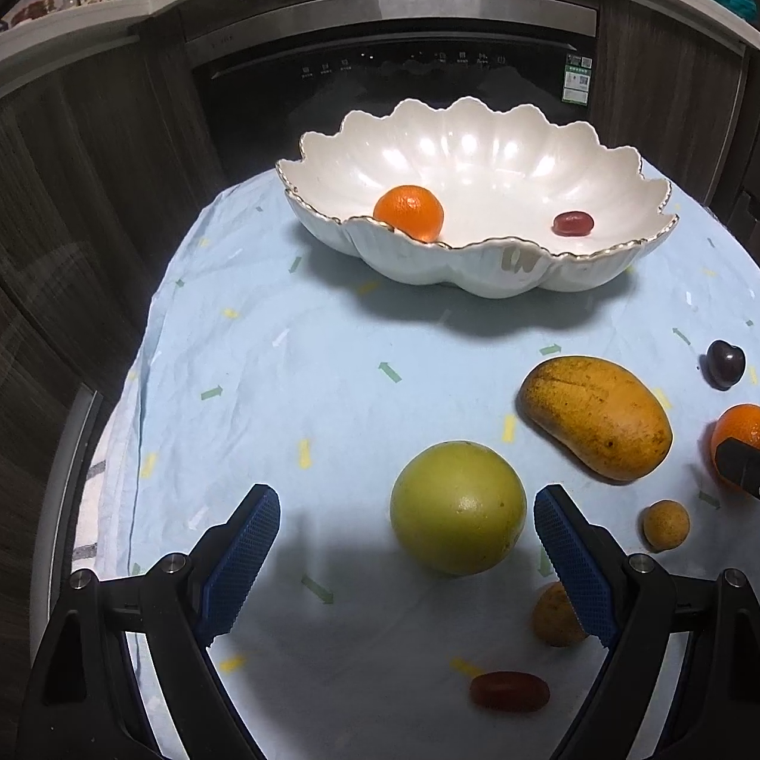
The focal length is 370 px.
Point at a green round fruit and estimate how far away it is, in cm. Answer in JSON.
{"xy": [457, 508], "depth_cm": 10.8}
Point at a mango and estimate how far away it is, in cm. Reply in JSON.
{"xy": [596, 416], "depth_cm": 13.6}
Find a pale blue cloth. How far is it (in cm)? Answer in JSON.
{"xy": [291, 355], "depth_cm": 19.9}
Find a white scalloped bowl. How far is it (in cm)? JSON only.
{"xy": [506, 264], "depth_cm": 14.9}
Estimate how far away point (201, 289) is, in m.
0.235
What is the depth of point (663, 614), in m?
0.051
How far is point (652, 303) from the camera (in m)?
0.208
